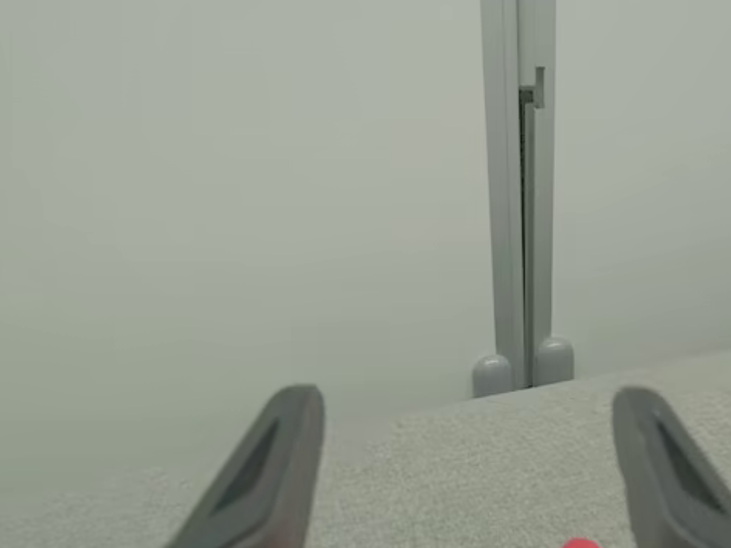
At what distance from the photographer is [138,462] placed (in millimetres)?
689

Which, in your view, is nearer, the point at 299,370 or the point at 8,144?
the point at 8,144

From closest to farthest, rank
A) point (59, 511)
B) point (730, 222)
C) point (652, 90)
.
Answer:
point (59, 511), point (652, 90), point (730, 222)

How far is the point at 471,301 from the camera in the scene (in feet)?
2.250

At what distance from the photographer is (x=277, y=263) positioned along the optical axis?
0.650 meters

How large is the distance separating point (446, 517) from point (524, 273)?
415mm

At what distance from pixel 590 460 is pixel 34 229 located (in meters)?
0.462

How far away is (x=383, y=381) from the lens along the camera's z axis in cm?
69.9

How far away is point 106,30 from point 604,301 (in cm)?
47.4

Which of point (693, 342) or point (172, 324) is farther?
point (693, 342)

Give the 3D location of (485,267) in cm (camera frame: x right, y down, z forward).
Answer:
(10.8, -0.6, 67.8)

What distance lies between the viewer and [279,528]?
0.263ft

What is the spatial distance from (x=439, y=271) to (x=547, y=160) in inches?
5.37

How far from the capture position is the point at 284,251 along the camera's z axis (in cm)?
64.7

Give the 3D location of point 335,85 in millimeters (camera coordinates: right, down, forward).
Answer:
(-20, -142, 611)

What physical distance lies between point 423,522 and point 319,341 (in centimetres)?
37.4

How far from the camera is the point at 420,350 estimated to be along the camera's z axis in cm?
69.4

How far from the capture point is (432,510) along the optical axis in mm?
319

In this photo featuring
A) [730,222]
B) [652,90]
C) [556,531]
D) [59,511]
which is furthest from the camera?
[730,222]

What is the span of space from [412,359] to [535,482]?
1.219 feet

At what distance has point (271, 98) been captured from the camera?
608 millimetres

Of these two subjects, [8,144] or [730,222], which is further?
[730,222]

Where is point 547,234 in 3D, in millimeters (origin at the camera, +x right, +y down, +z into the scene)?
(167, -36, 688)
